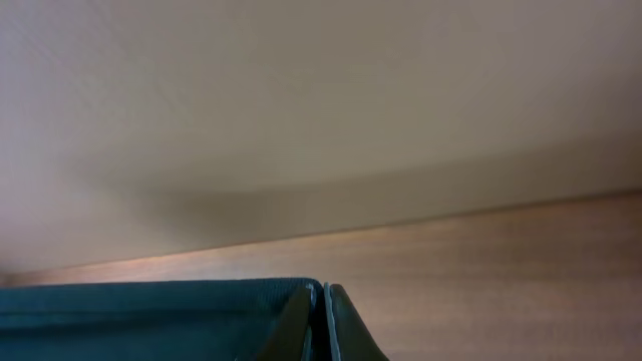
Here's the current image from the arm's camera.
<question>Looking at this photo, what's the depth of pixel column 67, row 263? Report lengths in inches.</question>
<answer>31.3 in.</answer>
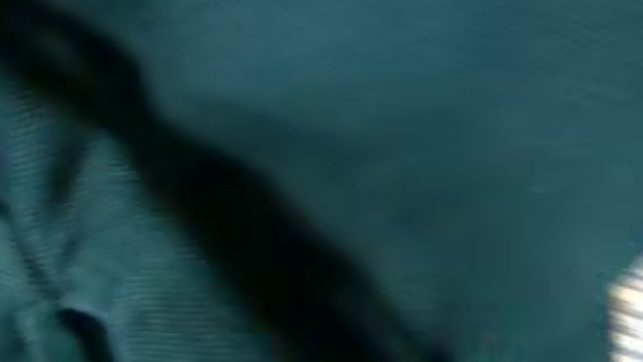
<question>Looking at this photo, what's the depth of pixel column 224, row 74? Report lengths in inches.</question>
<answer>4.0 in.</answer>
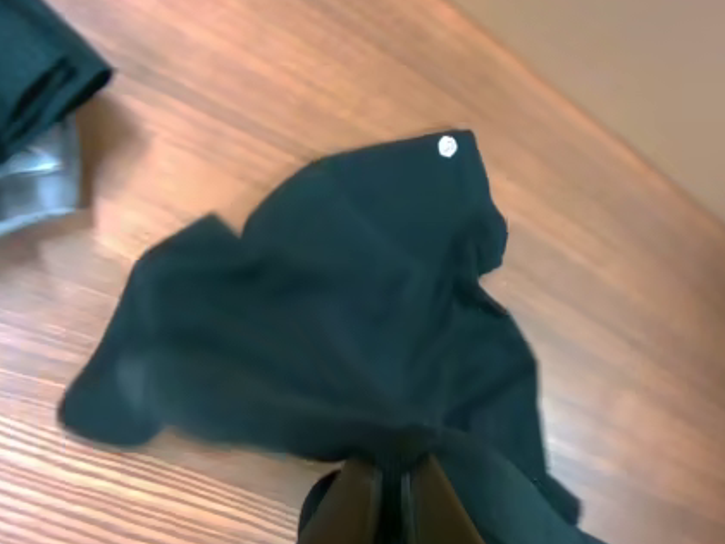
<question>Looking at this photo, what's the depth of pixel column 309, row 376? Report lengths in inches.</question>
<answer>17.4 in.</answer>
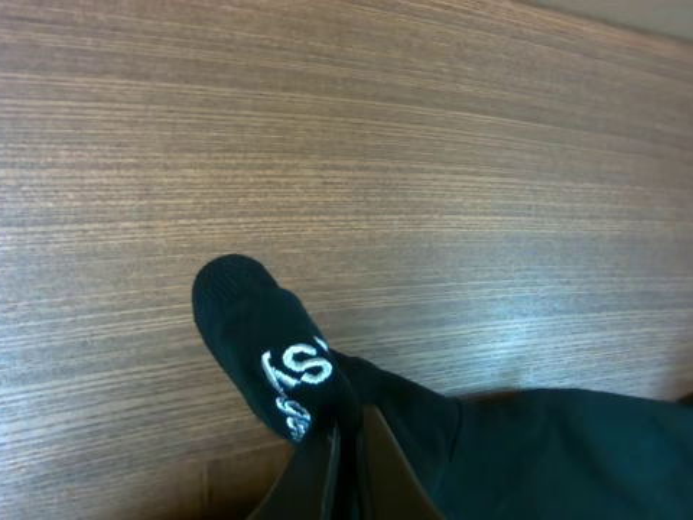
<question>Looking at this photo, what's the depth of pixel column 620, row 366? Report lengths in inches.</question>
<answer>12.0 in.</answer>
